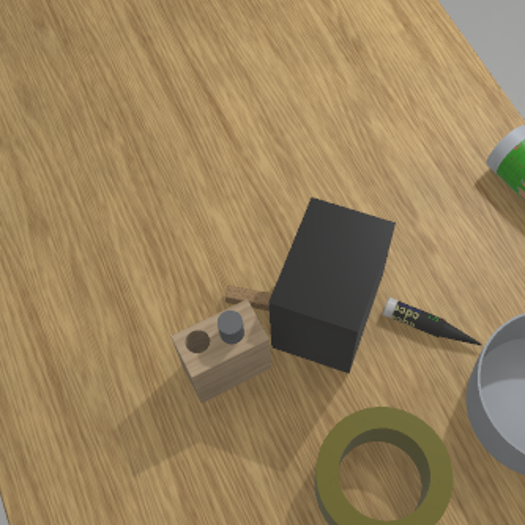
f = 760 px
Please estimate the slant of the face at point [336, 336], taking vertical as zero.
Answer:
0 degrees
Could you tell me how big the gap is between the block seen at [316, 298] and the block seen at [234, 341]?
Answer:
0.01 m
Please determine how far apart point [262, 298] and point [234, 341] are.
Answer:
0.10 m
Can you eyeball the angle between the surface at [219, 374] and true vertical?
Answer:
0 degrees
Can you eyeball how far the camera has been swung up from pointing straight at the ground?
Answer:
27 degrees
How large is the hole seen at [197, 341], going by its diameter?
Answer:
0.02 m
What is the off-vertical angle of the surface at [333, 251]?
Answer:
90 degrees
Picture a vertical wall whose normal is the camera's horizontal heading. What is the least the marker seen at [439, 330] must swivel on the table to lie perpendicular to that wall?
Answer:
61 degrees
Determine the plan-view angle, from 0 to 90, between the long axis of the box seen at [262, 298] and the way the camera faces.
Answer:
73 degrees
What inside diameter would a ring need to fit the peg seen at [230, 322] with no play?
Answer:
0.02 m
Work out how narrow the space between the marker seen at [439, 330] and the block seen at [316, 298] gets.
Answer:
0.01 m
